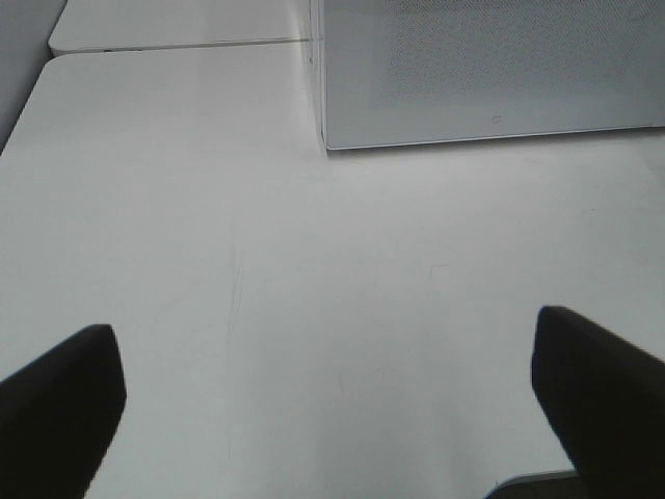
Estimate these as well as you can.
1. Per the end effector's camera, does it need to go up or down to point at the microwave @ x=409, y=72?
up
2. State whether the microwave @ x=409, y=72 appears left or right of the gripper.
right
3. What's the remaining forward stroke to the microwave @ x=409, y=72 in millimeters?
379
